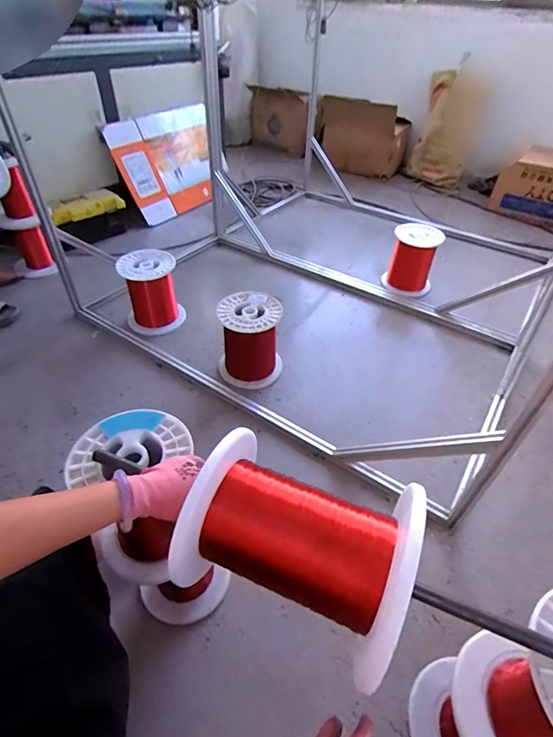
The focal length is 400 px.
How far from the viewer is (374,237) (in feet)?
6.525

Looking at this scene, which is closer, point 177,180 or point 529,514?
point 529,514

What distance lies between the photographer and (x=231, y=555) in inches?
17.63

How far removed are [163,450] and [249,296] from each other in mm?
742

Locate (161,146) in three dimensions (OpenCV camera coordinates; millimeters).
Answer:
(-592, -1138, 2048)

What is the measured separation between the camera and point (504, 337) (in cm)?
141.4

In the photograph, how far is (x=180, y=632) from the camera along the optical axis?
0.781 metres

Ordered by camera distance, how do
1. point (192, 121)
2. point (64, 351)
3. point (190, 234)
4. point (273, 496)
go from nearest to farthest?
point (273, 496) → point (64, 351) → point (190, 234) → point (192, 121)

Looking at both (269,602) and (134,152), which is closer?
(269,602)

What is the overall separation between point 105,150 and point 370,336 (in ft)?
5.536

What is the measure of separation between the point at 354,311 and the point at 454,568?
95.3cm

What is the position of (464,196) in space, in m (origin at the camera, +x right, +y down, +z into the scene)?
(1.145, -1.050, 2.430)

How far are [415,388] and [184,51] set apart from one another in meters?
2.063

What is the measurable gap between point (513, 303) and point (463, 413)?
1.524 feet

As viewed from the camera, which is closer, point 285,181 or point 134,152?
point 134,152

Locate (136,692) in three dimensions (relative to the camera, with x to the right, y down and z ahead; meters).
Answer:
(-0.253, 0.586, 0.720)

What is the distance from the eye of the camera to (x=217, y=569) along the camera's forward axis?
2.739 ft

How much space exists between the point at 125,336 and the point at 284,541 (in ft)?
3.785

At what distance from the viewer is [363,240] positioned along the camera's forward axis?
1971mm

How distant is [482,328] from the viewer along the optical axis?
145.2cm

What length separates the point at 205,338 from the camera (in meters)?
1.407

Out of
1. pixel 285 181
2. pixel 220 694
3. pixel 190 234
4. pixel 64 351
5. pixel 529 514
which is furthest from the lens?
pixel 285 181

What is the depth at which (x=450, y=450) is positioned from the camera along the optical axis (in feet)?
2.711
